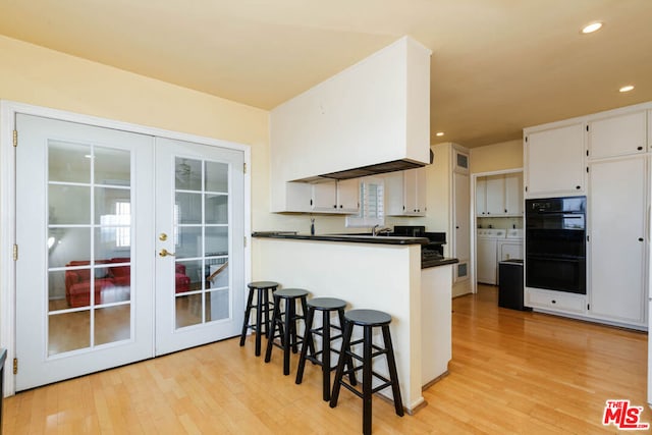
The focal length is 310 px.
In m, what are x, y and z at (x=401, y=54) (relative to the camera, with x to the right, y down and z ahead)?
(0.54, -1.16, 2.21)

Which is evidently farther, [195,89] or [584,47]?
[195,89]

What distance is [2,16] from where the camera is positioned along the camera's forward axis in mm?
2012

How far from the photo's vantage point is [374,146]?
95.1 inches

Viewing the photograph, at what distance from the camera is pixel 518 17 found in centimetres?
202

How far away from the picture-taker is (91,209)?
254 cm

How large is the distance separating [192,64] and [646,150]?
4.77 meters

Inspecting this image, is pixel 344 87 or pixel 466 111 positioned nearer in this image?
pixel 344 87

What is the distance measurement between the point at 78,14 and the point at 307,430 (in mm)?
2956

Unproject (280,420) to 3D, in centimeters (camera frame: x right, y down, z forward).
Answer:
(-28, 125, 192)

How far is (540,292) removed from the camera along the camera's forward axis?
4188mm

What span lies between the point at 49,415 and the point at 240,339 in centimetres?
150

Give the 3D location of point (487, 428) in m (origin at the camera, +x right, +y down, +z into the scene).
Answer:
(0.96, 1.25, 1.84)

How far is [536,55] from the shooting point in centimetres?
248

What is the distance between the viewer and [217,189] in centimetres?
325

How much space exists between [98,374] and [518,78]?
4447 millimetres

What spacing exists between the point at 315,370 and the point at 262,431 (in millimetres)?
814

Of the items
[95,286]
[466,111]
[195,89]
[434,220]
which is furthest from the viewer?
[434,220]

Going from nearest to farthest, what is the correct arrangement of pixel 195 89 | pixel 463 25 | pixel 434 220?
pixel 463 25, pixel 195 89, pixel 434 220

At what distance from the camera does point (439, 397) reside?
2162mm

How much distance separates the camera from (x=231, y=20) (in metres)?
2.06

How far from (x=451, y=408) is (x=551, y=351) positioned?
157cm

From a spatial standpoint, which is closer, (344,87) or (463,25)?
(463,25)
